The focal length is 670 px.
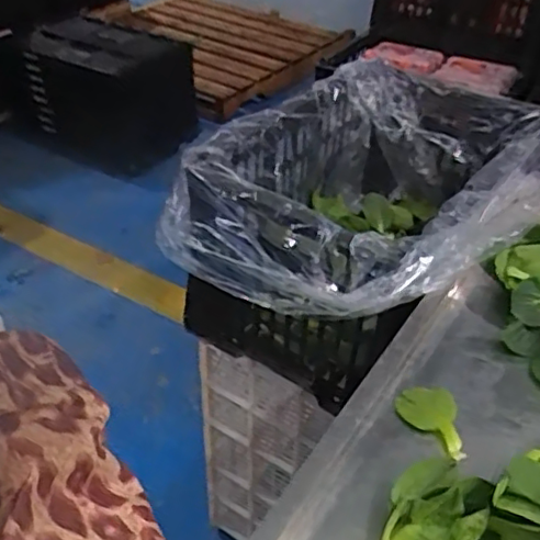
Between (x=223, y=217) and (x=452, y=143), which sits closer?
(x=223, y=217)

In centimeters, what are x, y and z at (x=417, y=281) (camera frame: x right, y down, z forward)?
(14.9, 1.2, 67.9)

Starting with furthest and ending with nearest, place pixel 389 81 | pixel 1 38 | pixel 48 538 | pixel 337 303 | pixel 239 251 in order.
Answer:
pixel 1 38 → pixel 389 81 → pixel 239 251 → pixel 337 303 → pixel 48 538

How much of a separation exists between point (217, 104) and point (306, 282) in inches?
84.31

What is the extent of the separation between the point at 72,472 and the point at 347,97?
2.817 feet

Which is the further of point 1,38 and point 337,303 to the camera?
point 1,38

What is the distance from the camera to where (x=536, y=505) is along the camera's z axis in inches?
18.22

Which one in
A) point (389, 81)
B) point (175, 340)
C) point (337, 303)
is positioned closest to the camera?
point (337, 303)

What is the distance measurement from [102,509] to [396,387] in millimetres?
341

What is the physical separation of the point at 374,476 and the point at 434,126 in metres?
0.693

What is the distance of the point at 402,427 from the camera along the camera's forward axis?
575 millimetres

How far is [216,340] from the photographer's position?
99.9 centimetres

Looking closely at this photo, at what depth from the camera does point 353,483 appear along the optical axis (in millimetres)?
526

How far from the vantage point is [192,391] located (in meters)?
1.744

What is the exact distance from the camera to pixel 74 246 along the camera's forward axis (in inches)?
86.30

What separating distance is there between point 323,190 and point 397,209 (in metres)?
0.140

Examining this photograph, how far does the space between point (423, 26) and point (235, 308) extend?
121.3 centimetres

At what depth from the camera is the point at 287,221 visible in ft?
2.506

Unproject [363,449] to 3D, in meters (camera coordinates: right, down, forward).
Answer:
(0.078, 0.148, 0.556)

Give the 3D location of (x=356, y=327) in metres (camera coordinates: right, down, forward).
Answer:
(0.119, 0.079, 0.928)

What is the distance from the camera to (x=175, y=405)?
5.723 ft

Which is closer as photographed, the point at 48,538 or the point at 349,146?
the point at 48,538

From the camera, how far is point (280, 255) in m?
0.748
